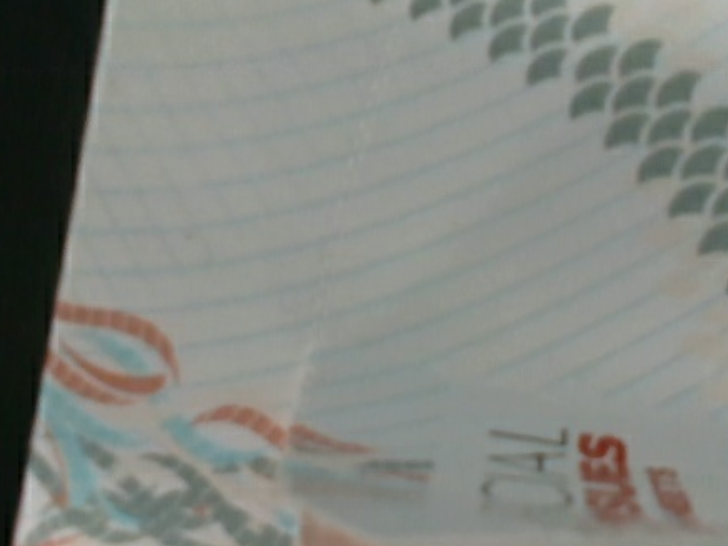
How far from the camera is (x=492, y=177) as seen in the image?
0.325ft

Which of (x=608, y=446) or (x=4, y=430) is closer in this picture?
(x=608, y=446)

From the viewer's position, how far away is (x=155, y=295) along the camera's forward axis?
0.101 m

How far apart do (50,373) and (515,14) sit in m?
0.058

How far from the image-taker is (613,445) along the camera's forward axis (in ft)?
0.305

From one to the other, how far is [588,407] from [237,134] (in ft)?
0.143

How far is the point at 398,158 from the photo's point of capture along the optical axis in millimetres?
100

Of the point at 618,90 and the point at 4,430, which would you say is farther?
the point at 4,430

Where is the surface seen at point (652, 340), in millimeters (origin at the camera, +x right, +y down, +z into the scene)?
(28, 7, 97)

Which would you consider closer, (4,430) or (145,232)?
(145,232)

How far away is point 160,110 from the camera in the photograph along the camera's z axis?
0.334 feet

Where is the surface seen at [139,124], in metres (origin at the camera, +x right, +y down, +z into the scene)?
(-0.022, -0.015, 0.102)

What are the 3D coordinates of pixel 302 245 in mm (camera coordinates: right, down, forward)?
(-6, -3, 100)

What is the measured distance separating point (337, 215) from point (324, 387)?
0.056ft

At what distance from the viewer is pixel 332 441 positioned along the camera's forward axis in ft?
0.318

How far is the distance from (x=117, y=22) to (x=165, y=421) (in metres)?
0.040

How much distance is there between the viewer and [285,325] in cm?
10.0

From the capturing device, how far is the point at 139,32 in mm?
102

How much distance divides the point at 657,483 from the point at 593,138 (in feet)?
0.110

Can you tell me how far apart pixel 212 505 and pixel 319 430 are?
0.013 m

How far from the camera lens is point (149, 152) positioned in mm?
102
